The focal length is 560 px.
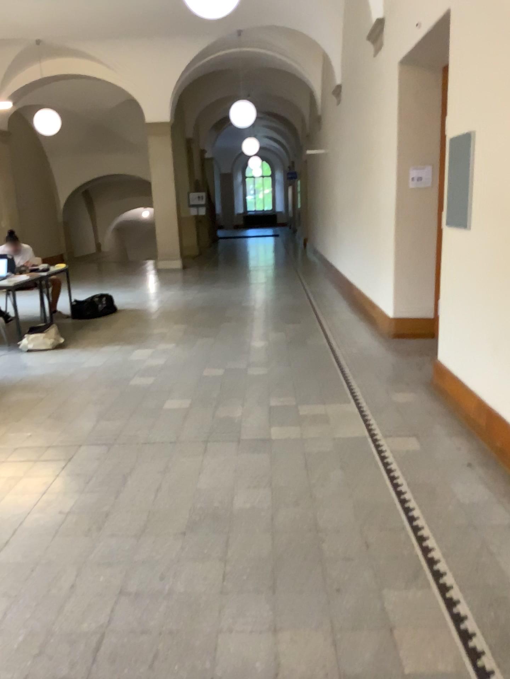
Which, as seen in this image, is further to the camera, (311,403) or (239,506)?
(311,403)

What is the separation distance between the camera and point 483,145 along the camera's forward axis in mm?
3307

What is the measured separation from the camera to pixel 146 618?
2025 mm

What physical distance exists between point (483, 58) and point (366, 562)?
2.83 meters

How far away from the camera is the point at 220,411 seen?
158 inches

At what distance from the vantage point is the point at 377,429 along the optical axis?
3615 millimetres

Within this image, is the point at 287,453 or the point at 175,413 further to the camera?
the point at 175,413

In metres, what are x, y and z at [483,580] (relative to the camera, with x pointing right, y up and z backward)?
(0.88, -0.96, -2.14)

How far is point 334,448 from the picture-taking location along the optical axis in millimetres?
3365

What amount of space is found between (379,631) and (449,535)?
0.68 metres

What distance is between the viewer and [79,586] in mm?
2203

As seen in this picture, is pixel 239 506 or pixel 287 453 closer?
pixel 239 506

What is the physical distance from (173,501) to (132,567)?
1.73 ft

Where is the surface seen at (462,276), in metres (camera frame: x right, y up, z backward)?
(1.39, 0.37, -3.70)

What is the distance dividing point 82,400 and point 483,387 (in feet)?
9.53

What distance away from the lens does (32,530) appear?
2.59 meters

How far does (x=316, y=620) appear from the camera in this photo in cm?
199

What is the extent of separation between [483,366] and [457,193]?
114 centimetres

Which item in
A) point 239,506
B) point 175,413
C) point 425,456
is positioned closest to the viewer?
point 239,506

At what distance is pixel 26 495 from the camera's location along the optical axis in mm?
2906

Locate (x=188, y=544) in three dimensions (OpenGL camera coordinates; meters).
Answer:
(-0.29, -0.94, -2.45)

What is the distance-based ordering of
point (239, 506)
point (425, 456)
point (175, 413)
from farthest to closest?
point (175, 413) → point (425, 456) → point (239, 506)

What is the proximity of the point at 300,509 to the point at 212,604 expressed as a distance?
0.75 meters
